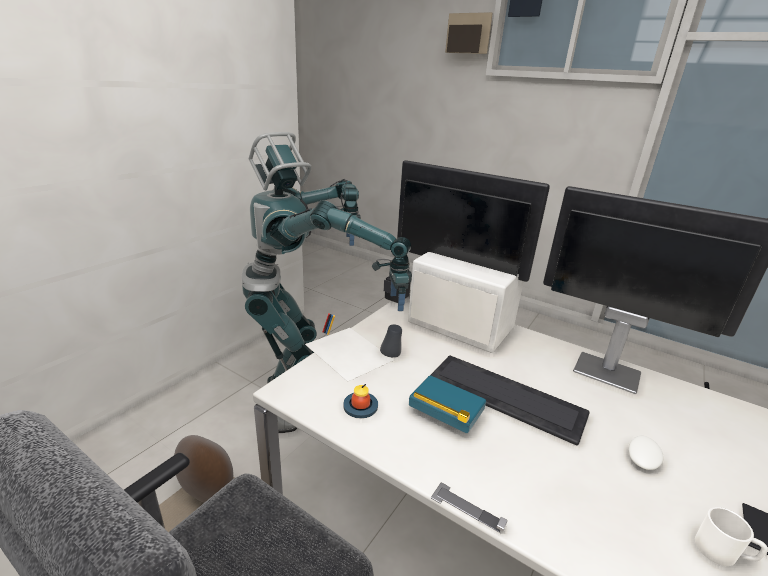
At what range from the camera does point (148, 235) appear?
2229mm

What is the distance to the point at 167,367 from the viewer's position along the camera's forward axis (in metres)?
2.56

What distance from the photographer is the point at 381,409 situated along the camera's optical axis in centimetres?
140.2

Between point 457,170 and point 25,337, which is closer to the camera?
point 457,170

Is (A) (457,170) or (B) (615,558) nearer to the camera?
(B) (615,558)

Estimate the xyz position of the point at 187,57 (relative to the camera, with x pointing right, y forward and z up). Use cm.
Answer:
(-97.6, 213.7, 114.5)

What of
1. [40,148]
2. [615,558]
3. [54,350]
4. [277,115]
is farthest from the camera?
[277,115]

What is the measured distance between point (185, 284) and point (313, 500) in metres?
1.40

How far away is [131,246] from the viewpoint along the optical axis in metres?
2.17

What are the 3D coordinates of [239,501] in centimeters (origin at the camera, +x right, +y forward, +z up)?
(-45.5, 135.4, -67.2)

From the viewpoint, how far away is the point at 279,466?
62.18 inches

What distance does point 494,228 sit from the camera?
1672 millimetres

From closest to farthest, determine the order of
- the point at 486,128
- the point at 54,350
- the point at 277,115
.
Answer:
the point at 54,350, the point at 277,115, the point at 486,128

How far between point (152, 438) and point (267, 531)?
1.30m

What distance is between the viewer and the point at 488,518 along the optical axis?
3.492 feet

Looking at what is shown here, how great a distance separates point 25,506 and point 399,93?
12.729 ft

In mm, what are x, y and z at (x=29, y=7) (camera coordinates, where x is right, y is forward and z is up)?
(-1320, 1602, 1045)

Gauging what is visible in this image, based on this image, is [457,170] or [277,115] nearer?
[457,170]

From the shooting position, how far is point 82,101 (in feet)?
5.98

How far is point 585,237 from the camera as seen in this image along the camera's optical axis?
4.976 ft

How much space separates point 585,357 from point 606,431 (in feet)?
1.33

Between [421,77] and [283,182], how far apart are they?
7.966 feet

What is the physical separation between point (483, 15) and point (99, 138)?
2.65 meters
